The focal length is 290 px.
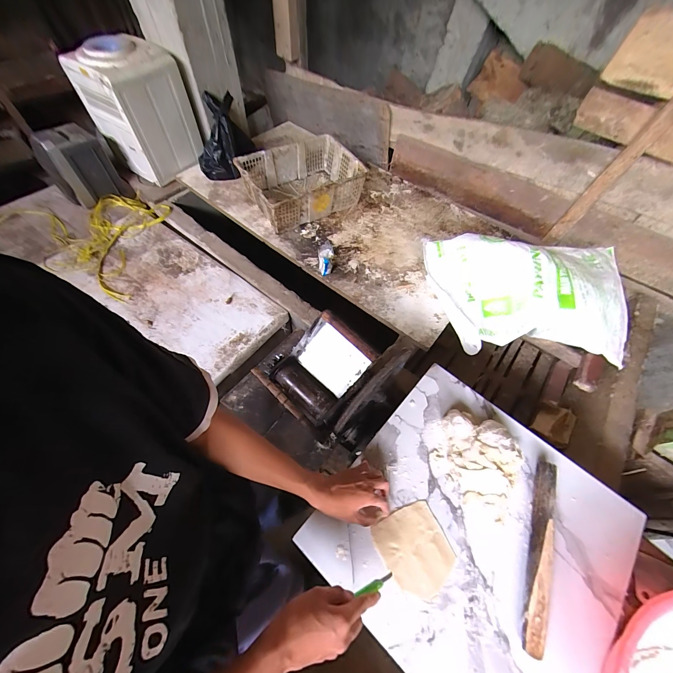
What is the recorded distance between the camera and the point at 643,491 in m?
0.854

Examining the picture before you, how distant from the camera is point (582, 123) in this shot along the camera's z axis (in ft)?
3.394

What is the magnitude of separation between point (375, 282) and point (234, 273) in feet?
1.788

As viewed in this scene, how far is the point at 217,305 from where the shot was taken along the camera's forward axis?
3.415ft

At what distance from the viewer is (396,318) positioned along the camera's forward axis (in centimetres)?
102.1

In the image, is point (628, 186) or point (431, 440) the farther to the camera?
point (628, 186)

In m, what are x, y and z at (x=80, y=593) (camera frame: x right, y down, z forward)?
(-0.174, 0.174, 0.199)

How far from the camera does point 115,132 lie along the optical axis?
1.126 m

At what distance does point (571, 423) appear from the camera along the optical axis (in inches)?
39.43

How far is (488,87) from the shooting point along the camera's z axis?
191.6cm

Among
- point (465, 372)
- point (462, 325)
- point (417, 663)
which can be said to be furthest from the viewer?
point (465, 372)

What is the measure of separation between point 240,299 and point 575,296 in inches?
42.77

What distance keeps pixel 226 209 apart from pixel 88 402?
121.2 cm

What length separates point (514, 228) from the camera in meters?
1.336

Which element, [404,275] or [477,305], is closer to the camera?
[477,305]

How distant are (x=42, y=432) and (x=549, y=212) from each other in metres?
1.616

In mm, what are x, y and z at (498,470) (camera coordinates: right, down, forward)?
(309, 255, 557)

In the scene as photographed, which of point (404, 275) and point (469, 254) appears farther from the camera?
point (404, 275)

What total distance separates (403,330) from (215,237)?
0.849 m

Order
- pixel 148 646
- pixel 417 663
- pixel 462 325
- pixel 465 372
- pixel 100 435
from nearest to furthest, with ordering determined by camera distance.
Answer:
pixel 100 435 < pixel 148 646 < pixel 417 663 < pixel 462 325 < pixel 465 372

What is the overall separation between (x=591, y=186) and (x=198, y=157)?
1.563 meters

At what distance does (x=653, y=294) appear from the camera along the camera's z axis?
1203mm

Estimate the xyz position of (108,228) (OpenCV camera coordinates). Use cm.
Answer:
(-91.6, -43.3, 117.5)
